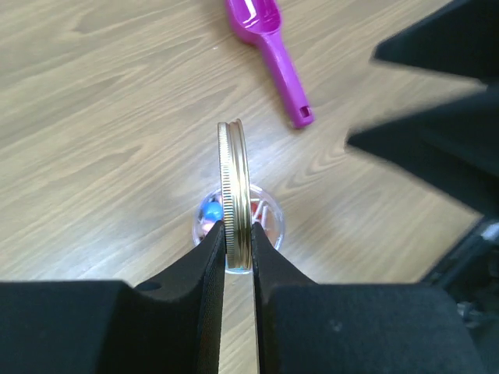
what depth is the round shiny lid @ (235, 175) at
About 13.7 cm from the camera.
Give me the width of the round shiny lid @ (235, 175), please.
Looks like 1.3 cm.
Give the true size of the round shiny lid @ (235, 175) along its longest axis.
I'd say 7.0 cm.
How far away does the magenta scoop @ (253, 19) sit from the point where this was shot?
35.9 cm from the camera.
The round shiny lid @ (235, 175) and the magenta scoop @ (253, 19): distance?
Approximately 29.6 cm.
